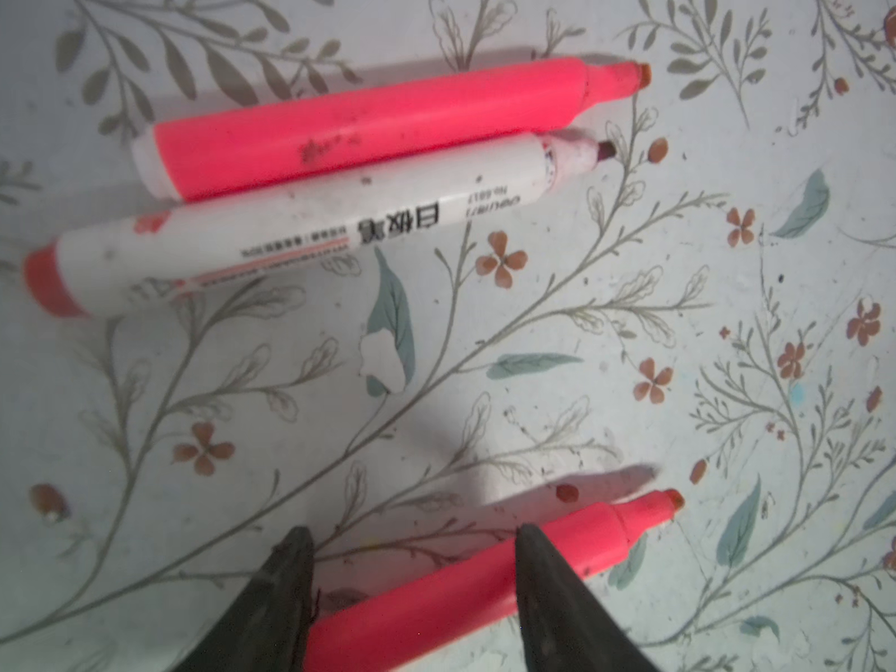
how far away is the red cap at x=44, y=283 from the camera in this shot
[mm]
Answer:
It's roughly 68 mm from the lens.
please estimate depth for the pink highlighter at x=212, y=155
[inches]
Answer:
It's 2.9 in away.
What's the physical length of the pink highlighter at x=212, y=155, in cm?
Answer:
I make the pink highlighter at x=212, y=155 about 12.1 cm.
